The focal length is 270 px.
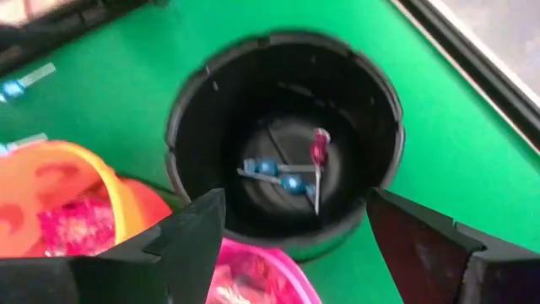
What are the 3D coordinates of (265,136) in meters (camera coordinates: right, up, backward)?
(-0.012, 0.021, -0.341)

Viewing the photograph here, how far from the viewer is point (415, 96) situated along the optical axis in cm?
34.4

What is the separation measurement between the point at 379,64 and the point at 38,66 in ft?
1.76

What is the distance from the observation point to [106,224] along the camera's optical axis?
27.9cm

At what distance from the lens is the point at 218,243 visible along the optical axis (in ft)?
0.32

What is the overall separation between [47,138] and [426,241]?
49.8 cm

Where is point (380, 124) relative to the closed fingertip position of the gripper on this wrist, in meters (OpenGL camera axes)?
(0.079, 0.043, -0.122)

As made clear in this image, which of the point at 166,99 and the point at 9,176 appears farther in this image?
the point at 166,99

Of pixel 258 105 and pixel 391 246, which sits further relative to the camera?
pixel 258 105

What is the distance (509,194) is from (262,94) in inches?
11.35

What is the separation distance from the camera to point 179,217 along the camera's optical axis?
7.8 cm

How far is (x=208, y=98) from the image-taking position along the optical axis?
0.827 ft

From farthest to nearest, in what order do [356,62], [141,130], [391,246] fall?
1. [141,130]
2. [356,62]
3. [391,246]

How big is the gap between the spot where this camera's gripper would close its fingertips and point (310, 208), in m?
0.21

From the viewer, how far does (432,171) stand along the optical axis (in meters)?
0.31

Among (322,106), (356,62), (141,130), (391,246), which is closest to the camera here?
(391,246)

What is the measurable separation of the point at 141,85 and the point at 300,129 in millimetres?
251

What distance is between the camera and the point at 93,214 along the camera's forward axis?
284 mm

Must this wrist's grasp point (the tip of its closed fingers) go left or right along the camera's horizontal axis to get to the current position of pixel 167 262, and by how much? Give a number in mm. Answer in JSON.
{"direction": "left", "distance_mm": 34}

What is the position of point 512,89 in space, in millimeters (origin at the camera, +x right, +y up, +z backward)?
(276, 73, -315)

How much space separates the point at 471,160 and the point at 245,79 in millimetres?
268

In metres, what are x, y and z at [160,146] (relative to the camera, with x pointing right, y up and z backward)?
(-0.154, 0.009, -0.369)

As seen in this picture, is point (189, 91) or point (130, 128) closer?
point (189, 91)

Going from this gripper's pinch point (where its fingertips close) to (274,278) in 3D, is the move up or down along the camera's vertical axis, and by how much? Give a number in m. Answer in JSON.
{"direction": "down", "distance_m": 0.085}

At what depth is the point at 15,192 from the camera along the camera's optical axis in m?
0.25

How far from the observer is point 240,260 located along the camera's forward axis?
9.15 inches

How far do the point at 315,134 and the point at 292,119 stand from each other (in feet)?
0.11
